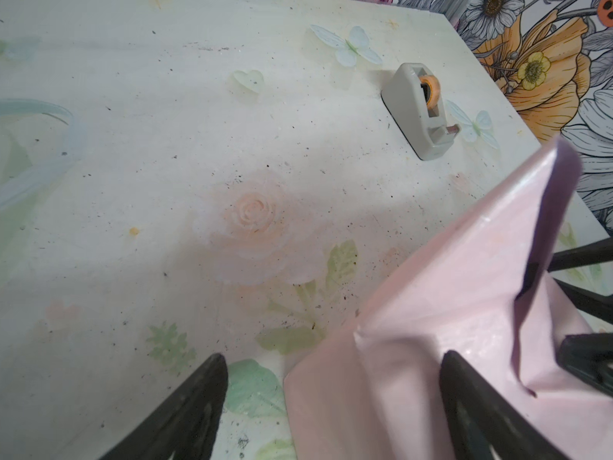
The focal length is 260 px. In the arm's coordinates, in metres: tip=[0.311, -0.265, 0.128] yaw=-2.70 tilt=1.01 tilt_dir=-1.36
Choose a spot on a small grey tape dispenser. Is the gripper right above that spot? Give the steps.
Small grey tape dispenser: at (422, 107)
Where the gripper would land: (277, 372)
Offset right in the picture ≈ 0.150 m
Offset up in the picture ≈ 0.279 m
Picture right, in the arm's axes = (cos(yaw), sin(yaw)) = (cos(-2.70), sin(-2.70)) = (-0.904, -0.427)
Picture up, in the arm's axes = (-sin(yaw), cos(yaw)) = (0.427, -0.904)
Move = offset right × picture right + offset up × picture up = 0.150 × (-0.904, -0.427) + 0.279 × (0.427, -0.904) = (-0.016, -0.316) m
Goal = tip + move = (0.311, -0.265) + (-0.016, -0.316) = (0.295, -0.581) m
Distance to move = √((-0.016)² + (-0.316)²) = 0.316 m
Lined up (within 0.02 m)? 0.316 ≥ 0.02, so no
